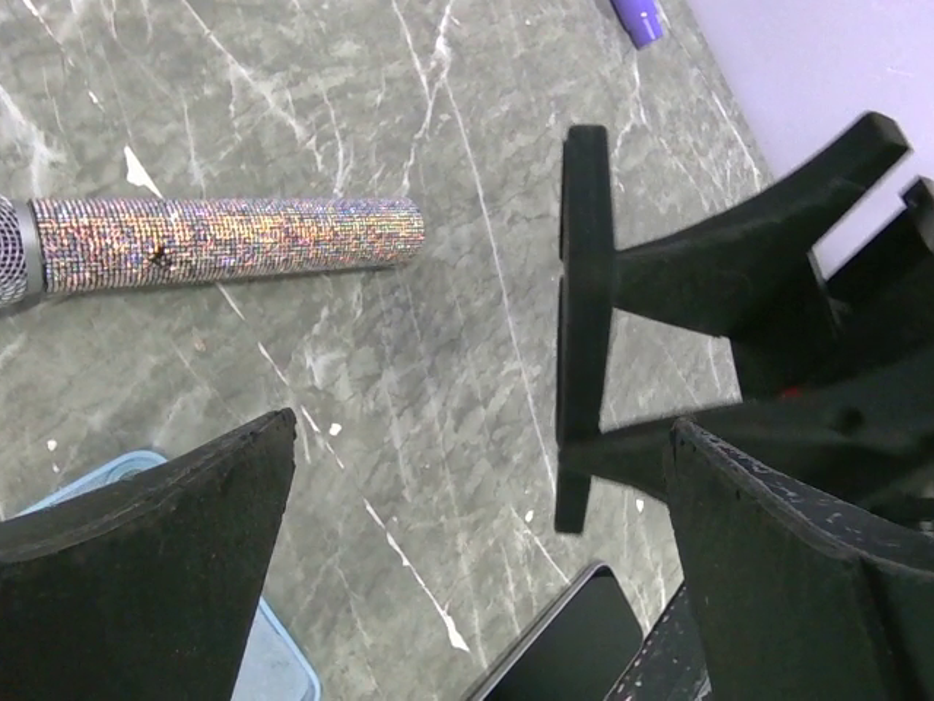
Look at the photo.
Measure the sideways offset of the phone near (566, 660) from the jaws. Tell me briefly.
Answer:
Roughly 4.6 cm right.
In the approach direction, what's the distance between the fingertips and the phone near (566, 660)? Tell me briefly.
Answer:
Roughly 2.1 cm ahead of the tips.
